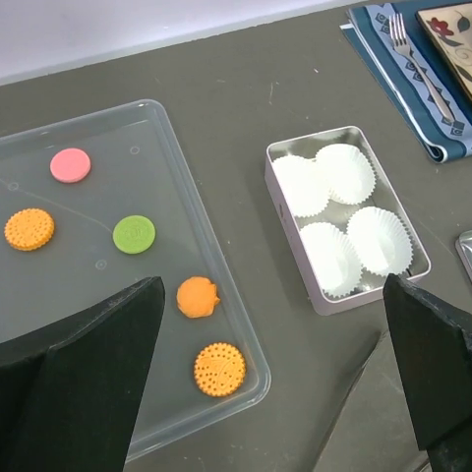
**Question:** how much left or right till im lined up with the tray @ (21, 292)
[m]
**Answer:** 0.256 metres to the left

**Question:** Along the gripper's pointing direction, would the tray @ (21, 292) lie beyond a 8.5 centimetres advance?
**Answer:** yes

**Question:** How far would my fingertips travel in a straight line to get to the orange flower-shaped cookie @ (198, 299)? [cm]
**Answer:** 24.3 centimetres

